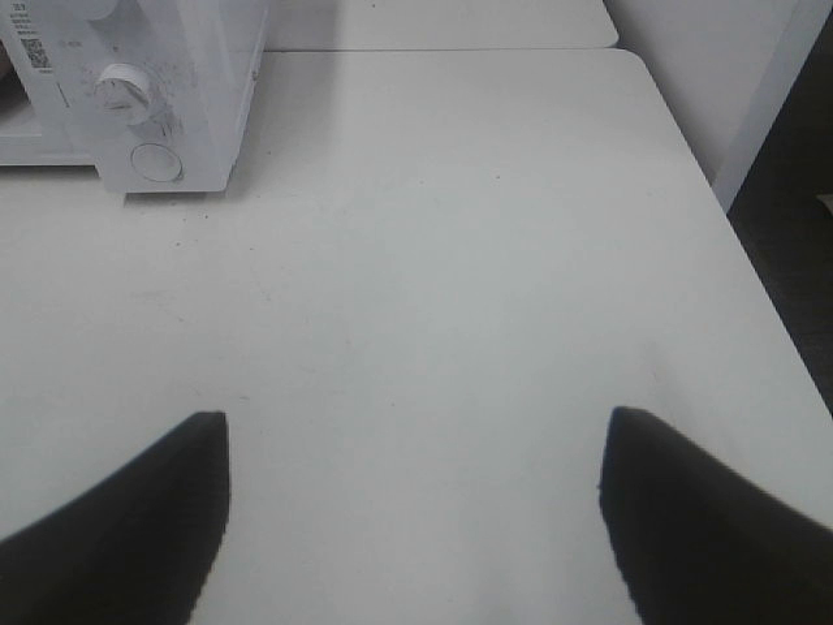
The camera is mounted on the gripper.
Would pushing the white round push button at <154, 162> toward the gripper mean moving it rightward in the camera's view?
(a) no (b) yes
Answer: (b)
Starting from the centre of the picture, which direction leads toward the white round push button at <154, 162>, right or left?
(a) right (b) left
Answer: (b)
